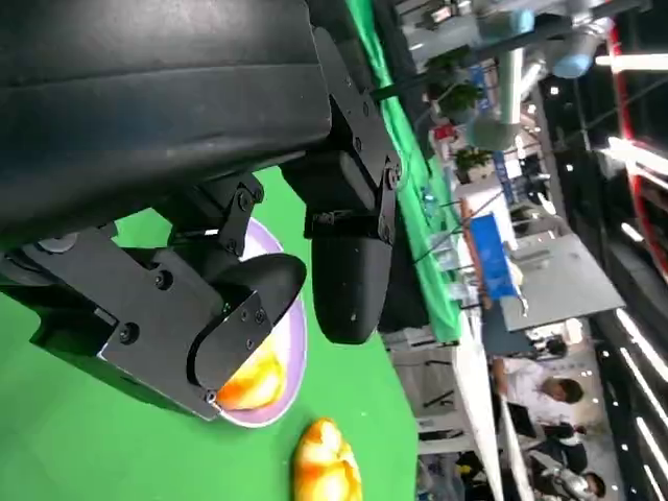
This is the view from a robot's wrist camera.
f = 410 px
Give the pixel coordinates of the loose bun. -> (326, 463)
